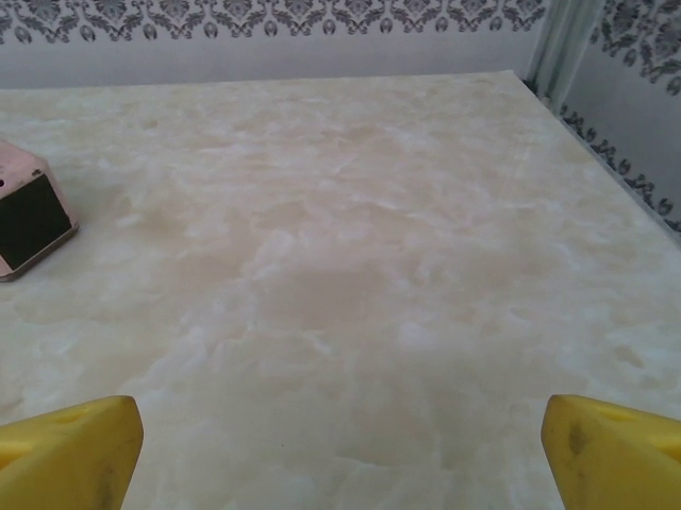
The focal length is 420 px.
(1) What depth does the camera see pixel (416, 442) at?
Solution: ~0.182 meters
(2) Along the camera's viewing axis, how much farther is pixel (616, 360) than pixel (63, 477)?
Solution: ~0.144 meters
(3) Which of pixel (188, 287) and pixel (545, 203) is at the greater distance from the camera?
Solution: Pixel (545, 203)
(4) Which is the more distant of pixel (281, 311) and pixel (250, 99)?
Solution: Pixel (250, 99)
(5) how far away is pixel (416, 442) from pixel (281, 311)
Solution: ~0.095 meters
